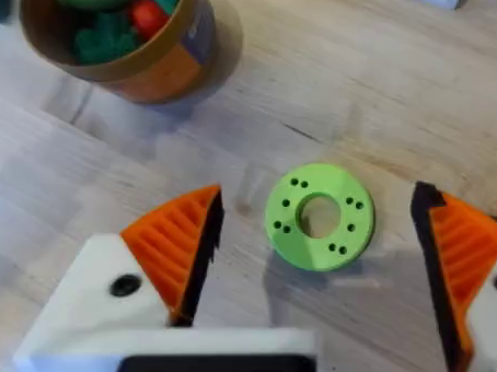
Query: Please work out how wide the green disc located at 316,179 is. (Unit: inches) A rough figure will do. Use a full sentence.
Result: The green disc located at 316,179 is approximately 3 in in width.
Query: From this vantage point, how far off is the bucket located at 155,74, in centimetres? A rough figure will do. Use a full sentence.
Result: The depth of the bucket located at 155,74 is 32 cm.
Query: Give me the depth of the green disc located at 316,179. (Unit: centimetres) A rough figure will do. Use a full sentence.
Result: Seen from the camera, the green disc located at 316,179 lies at a depth of 33 cm.
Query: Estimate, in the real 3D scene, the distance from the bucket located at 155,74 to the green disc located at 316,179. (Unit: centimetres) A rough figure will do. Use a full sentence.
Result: distance from the bucket located at 155,74 to the green disc located at 316,179 is roughly 15 cm
